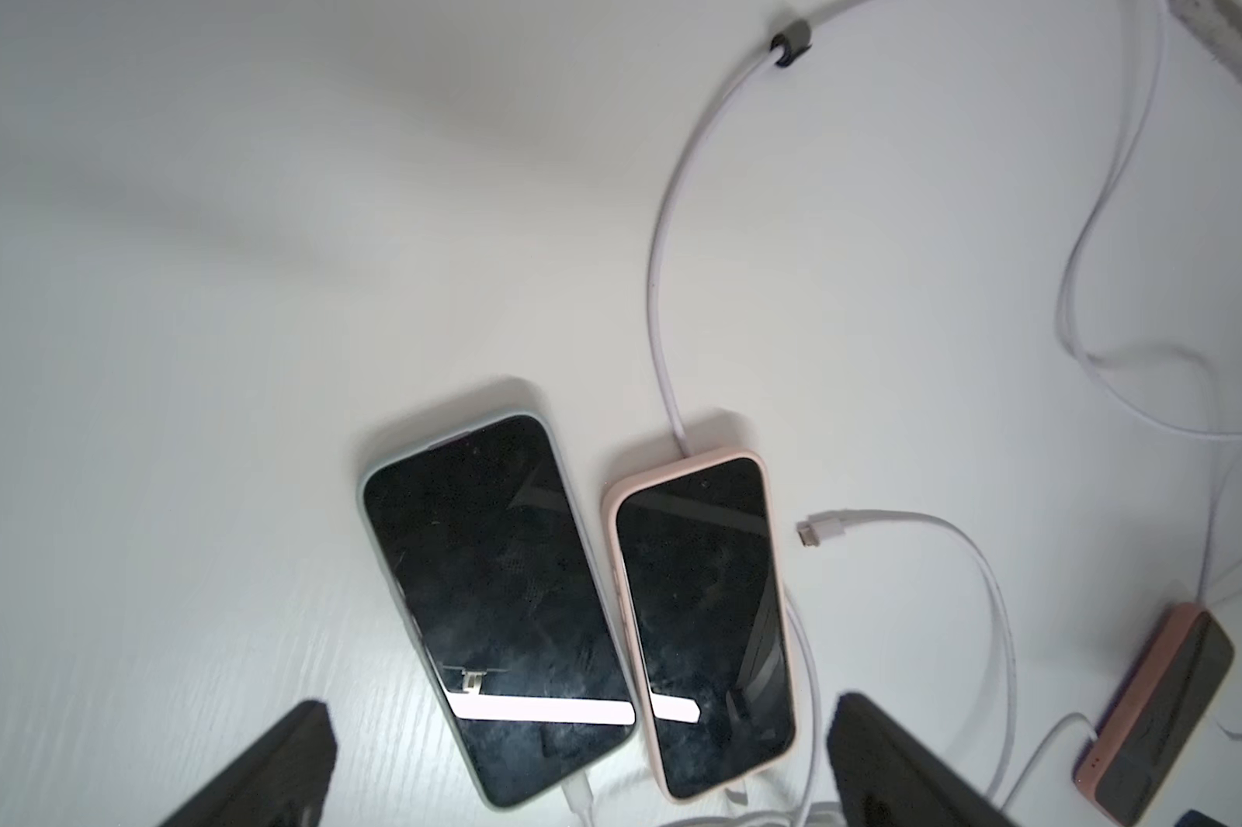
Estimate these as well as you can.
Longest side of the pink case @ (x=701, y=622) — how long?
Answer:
around 156 millimeters
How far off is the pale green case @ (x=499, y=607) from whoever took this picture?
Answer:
around 208 millimeters
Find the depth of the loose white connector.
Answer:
around 260 millimeters
